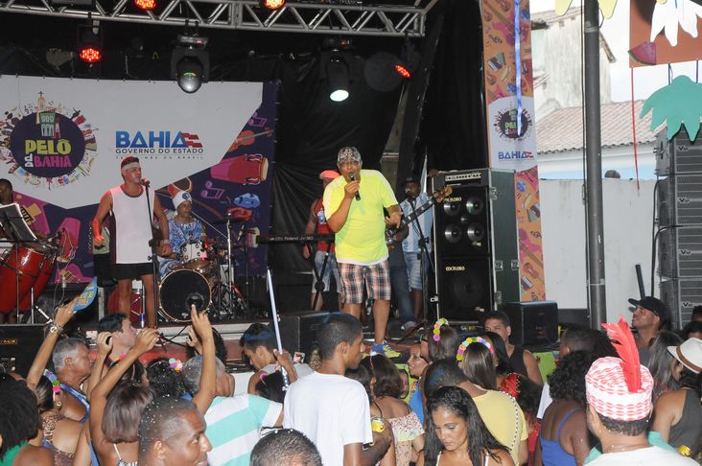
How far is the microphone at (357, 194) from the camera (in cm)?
930.0
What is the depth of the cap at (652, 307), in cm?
740.0
